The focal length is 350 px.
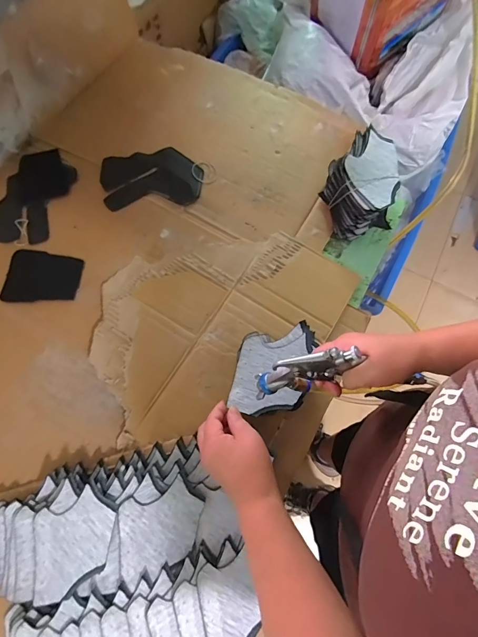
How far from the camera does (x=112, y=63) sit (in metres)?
0.771

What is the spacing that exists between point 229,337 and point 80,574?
1.202 feet

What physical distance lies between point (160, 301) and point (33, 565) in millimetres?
392

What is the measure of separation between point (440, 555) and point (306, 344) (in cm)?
31.3

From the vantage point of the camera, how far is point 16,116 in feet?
2.014

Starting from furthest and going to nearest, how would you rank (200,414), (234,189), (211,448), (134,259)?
(234,189), (134,259), (200,414), (211,448)

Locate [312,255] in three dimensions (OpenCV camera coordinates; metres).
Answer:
(0.134, -0.114, 0.629)

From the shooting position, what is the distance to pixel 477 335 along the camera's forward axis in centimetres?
35.8

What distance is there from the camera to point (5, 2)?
1.845 ft

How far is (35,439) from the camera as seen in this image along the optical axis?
52.6 centimetres

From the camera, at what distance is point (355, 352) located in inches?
14.28

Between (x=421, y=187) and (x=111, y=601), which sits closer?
(x=111, y=601)

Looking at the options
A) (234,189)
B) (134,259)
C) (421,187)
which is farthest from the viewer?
(421,187)

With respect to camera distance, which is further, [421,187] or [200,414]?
[421,187]

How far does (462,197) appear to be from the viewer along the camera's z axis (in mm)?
1592

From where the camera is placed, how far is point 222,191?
66.9 centimetres

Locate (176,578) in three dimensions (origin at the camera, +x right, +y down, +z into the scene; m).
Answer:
(-0.079, 0.327, 0.439)

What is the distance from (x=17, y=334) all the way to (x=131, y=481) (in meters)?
0.311

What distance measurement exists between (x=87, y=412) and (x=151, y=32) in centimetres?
95.8

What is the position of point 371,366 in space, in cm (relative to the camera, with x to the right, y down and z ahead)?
(14.0, 5.1, 36.8)

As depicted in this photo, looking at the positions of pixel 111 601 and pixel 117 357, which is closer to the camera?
pixel 111 601

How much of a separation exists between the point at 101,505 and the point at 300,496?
85.0 cm

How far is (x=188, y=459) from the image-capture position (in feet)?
1.620
